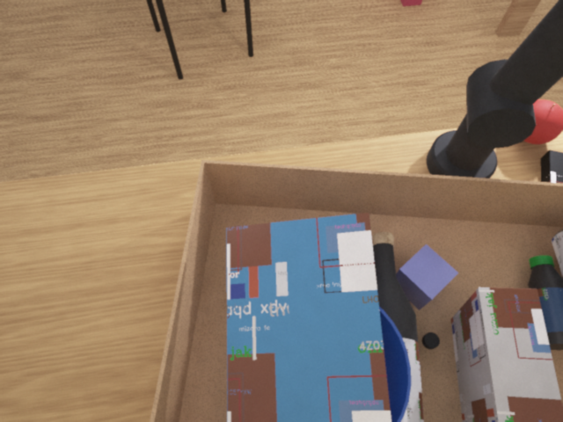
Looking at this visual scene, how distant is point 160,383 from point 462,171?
1.755ft

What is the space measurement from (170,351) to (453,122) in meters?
1.839

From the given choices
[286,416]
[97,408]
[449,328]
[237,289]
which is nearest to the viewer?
[286,416]

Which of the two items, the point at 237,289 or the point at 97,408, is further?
the point at 97,408

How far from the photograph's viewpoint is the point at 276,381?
0.441 metres

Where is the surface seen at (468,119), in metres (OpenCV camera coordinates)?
(0.258, -0.127, 0.571)

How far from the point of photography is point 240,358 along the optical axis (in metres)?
0.457

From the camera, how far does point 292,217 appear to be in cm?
66.1

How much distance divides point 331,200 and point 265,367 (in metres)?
0.280

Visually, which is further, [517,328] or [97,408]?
[97,408]

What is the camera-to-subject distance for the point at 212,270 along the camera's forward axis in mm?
620

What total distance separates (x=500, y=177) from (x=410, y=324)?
1.132 ft

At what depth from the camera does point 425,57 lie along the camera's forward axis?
2.141 m

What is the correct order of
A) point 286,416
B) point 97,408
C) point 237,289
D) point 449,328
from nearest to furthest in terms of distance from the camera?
point 286,416, point 237,289, point 97,408, point 449,328

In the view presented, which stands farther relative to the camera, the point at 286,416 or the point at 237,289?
the point at 237,289

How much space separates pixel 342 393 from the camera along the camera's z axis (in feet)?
1.387

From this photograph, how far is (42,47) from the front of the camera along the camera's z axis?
7.098 feet

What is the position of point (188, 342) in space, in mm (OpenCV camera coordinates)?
(-123, 174, 548)

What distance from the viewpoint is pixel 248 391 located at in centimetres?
44.5

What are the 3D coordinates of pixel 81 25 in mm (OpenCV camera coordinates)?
(-1082, -1001, 2240)

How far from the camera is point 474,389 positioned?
0.475 metres

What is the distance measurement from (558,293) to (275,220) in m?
0.406

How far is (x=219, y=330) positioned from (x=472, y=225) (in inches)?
16.62
